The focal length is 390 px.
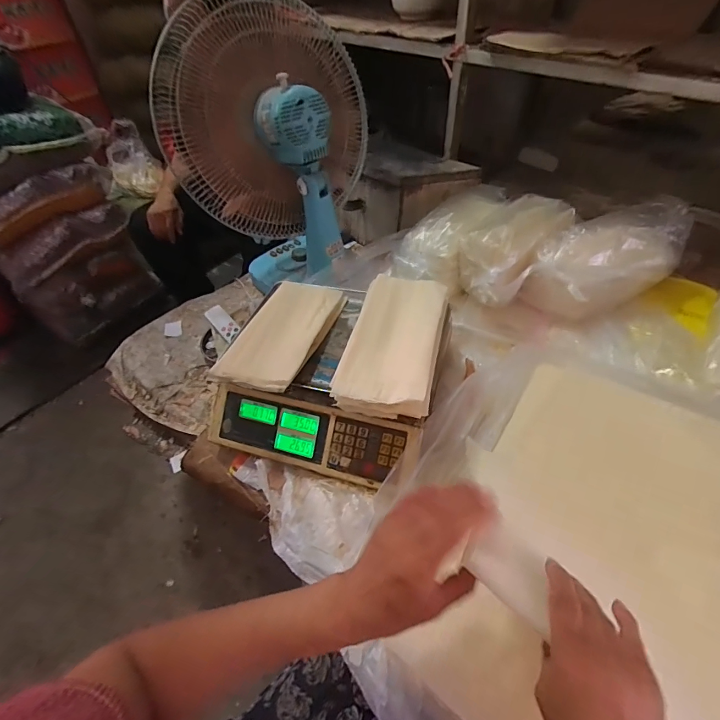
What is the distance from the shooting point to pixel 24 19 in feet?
4.723

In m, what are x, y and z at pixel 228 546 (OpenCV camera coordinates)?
(-0.347, 0.492, 1.020)

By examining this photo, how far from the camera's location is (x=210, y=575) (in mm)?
1001

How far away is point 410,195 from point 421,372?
21.20 inches

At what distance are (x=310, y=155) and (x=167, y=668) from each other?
69.8cm

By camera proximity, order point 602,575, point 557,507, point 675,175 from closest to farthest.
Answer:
1. point 602,575
2. point 557,507
3. point 675,175

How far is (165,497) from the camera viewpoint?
41.82 inches

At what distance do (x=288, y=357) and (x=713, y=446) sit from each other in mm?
579

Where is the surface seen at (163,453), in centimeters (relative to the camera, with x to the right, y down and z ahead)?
(-36.1, 17.2, 71.0)

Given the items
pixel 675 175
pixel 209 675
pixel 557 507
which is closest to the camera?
pixel 209 675

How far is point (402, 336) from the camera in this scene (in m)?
0.550

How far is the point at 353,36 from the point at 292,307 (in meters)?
0.917

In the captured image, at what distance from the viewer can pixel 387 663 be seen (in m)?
0.400

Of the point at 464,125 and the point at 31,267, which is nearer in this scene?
the point at 31,267

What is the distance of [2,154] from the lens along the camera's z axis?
3.644ft

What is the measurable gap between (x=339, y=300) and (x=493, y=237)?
0.311 m

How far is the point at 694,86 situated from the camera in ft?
2.124

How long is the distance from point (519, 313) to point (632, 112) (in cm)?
78.9

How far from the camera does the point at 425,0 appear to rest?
1081 millimetres

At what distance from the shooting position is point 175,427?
714mm

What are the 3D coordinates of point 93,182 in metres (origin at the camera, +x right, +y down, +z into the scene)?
(-0.890, -0.591, 1.291)

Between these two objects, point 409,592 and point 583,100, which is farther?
point 583,100

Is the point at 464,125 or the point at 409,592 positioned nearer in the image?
the point at 409,592
